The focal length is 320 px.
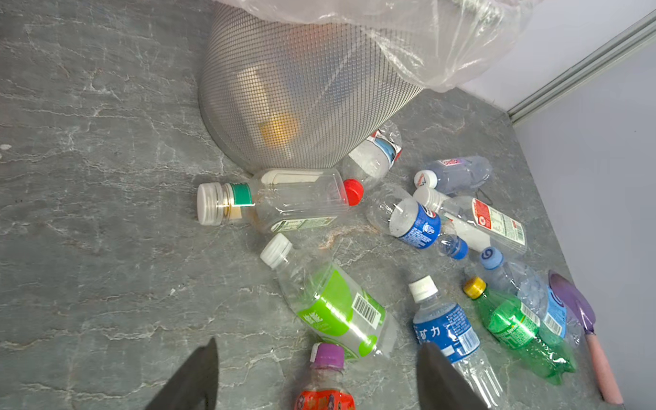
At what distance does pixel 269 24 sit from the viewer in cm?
25.6

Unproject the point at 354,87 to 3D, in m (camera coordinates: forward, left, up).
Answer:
(0.270, -0.022, 0.094)

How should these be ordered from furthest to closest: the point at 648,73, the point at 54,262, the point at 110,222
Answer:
the point at 648,73 > the point at 110,222 > the point at 54,262

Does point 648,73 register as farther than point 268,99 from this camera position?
Yes

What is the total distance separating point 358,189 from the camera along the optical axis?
430mm

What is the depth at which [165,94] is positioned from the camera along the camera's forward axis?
37.3cm

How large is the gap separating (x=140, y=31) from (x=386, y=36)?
1.143 feet

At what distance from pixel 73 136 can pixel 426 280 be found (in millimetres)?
425

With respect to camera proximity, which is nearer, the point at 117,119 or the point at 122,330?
the point at 122,330

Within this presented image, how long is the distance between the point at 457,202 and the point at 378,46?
0.363 metres

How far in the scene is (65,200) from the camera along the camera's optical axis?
280 mm

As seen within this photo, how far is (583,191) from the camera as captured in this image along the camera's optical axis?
803 millimetres

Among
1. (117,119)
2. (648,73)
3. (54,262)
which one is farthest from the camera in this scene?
(648,73)

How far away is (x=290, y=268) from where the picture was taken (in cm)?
33.5

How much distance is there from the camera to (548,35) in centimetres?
73.6

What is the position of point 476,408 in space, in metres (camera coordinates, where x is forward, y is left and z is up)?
(0.073, -0.031, -0.040)

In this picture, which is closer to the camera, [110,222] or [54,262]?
[54,262]

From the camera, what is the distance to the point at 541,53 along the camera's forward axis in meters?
0.781

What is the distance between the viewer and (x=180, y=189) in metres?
0.342

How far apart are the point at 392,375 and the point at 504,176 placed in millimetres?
534

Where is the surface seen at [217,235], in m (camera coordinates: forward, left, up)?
(0.347, 0.121, -0.030)

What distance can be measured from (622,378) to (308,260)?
75.9 cm

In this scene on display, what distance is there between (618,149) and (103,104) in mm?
986
